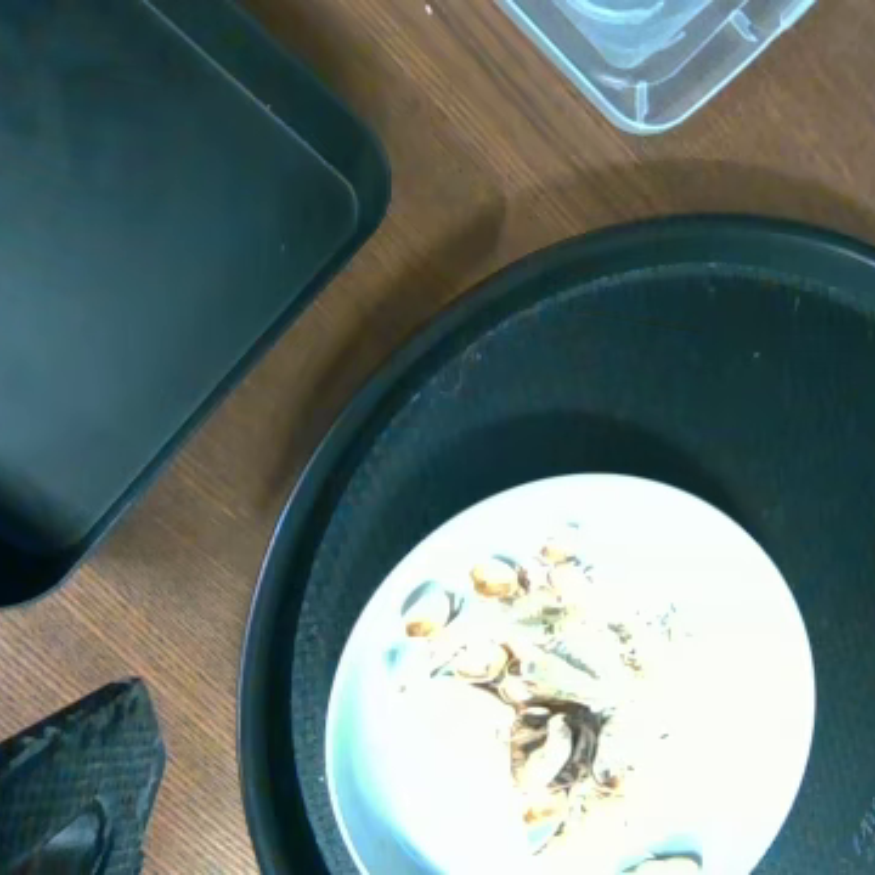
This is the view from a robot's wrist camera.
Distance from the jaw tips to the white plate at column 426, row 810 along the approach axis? 5.3 inches.
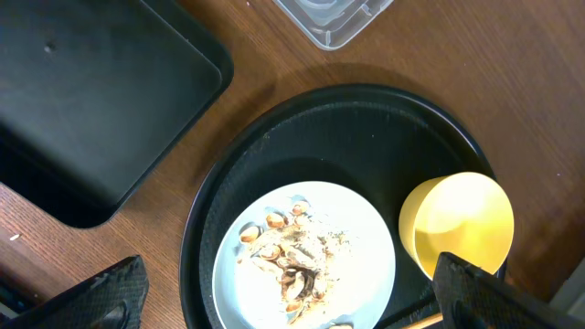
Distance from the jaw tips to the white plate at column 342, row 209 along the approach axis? 7.4 inches.
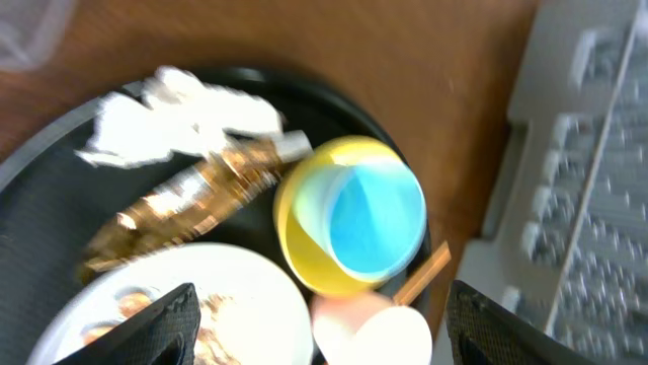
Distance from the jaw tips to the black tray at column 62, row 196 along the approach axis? 4.2 inches.
